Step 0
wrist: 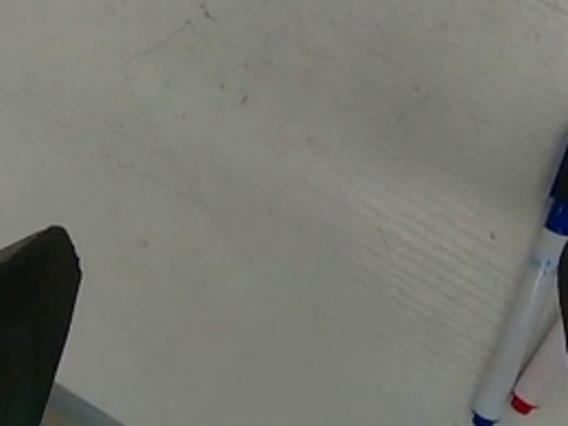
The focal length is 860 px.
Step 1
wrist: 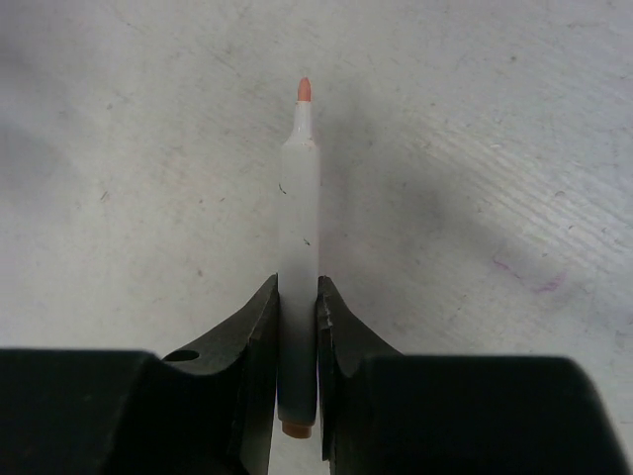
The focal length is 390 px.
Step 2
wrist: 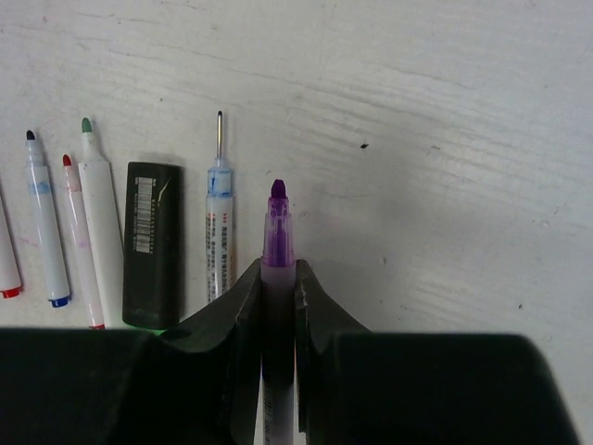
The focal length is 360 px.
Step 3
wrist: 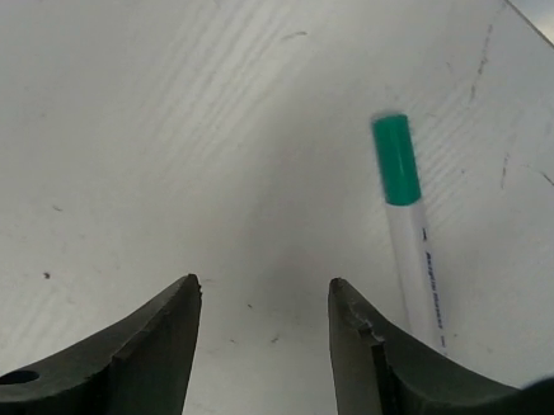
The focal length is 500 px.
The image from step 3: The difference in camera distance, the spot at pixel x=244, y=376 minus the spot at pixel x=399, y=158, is 3.7 cm.
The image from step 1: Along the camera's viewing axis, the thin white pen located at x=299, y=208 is 11.4 cm out.
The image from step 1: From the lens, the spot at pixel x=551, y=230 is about 14.0 cm away.
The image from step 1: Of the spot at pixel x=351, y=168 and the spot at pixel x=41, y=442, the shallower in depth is the spot at pixel x=41, y=442.
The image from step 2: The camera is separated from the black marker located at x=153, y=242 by 15.6 cm.
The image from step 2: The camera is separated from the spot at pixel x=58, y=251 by 18.1 cm.
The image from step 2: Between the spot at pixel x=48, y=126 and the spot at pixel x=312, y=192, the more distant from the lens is the spot at pixel x=48, y=126.
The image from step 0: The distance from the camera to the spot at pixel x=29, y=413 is 13.8 cm.
